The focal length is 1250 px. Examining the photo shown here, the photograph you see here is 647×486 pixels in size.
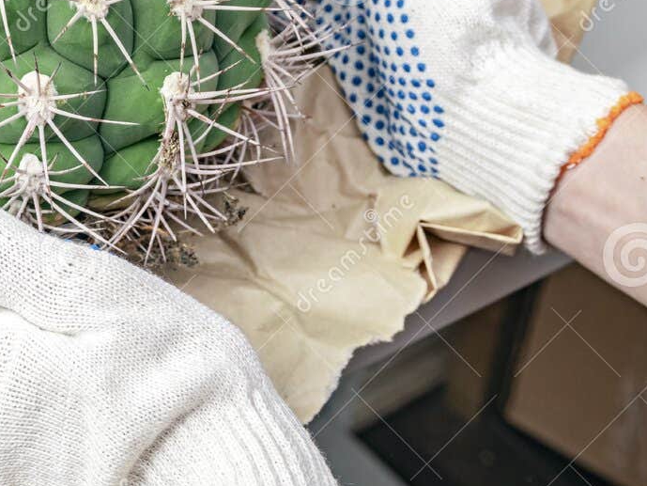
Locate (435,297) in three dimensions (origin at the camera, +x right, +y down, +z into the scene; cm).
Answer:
(5, 3, 62)

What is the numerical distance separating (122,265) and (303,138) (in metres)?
0.20

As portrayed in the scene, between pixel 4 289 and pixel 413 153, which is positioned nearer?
pixel 4 289

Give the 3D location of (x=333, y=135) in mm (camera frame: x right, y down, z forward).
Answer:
(6, -58, 678)

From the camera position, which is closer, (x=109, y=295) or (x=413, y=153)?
(x=109, y=295)

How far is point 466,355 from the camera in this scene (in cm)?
75

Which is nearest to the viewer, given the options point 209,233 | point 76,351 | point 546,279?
point 76,351

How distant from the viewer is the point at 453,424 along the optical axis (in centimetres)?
76

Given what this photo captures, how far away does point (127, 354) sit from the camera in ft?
1.60

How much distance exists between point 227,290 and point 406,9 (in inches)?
6.8

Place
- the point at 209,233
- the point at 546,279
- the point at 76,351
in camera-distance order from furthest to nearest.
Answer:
the point at 546,279
the point at 209,233
the point at 76,351

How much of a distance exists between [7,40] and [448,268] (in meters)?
0.25

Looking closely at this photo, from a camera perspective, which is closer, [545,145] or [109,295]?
[109,295]

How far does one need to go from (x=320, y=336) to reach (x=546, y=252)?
14cm

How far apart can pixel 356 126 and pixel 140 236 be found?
0.59ft

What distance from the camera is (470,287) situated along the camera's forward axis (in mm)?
644

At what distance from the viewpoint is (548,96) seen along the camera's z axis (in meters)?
0.63

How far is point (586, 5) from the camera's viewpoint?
703 millimetres

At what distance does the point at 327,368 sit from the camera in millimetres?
573

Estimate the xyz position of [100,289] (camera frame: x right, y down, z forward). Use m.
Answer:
(-0.09, 0.02, 0.49)

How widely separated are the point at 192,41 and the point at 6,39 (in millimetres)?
72

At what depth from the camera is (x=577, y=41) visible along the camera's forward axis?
0.71 metres

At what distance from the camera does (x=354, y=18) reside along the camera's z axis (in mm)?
670
